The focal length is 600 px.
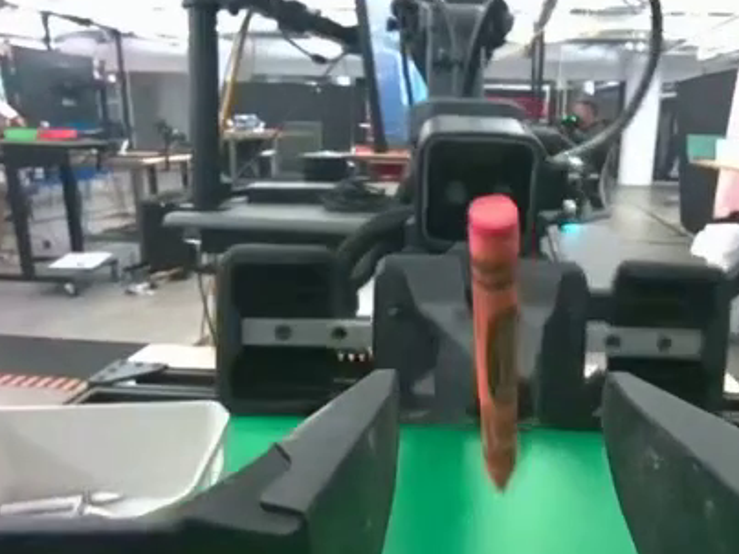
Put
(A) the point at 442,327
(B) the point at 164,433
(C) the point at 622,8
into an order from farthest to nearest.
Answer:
(C) the point at 622,8, (B) the point at 164,433, (A) the point at 442,327

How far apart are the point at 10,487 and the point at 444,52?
0.462m

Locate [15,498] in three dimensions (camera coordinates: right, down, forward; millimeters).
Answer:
(-270, 171, 491)

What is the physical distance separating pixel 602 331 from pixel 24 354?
11.026 ft

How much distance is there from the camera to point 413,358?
0.198m

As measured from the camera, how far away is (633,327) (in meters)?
0.212

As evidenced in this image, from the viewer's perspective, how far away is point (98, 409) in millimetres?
481

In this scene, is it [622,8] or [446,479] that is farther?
[622,8]

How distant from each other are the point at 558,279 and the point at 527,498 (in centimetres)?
33.2

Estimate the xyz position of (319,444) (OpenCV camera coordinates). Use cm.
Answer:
(-0.6, 2.1, 7.7)

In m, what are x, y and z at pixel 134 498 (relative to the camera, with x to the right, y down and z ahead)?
(-0.182, 0.174, 0.489)

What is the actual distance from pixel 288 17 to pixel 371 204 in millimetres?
368

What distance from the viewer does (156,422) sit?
18.87 inches

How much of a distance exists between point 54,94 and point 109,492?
13.236 ft

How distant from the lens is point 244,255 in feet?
0.740

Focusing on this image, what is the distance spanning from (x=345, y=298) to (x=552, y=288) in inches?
3.09

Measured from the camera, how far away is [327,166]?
1342 millimetres

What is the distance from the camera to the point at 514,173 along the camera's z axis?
0.747 feet

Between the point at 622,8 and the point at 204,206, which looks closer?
the point at 204,206

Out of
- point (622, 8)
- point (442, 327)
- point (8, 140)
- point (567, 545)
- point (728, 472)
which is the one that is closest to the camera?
point (728, 472)

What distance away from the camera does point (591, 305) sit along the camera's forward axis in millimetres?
215

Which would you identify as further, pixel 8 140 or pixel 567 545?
pixel 8 140

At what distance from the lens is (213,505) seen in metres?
0.062
